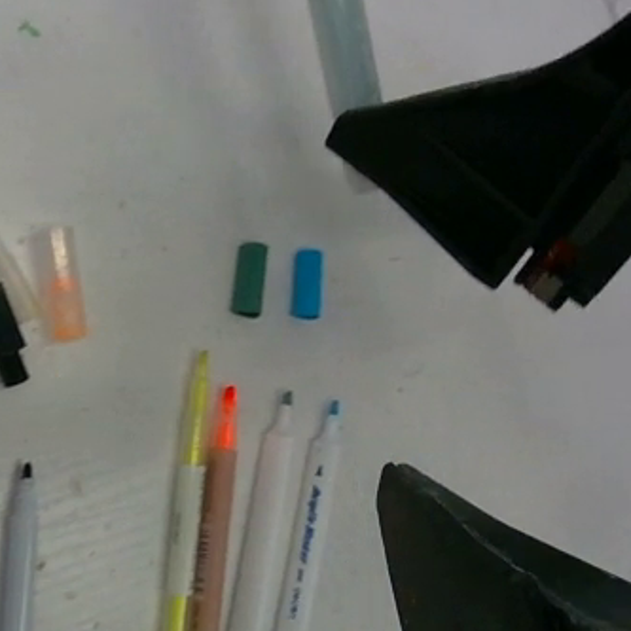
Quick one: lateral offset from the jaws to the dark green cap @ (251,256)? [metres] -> 0.023 m to the right
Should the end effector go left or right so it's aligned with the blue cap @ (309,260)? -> right
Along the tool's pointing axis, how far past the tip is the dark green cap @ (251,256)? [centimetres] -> 15.4 cm
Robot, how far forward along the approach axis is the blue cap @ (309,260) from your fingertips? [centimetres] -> 16.9 cm
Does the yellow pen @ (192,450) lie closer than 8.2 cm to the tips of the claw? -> no
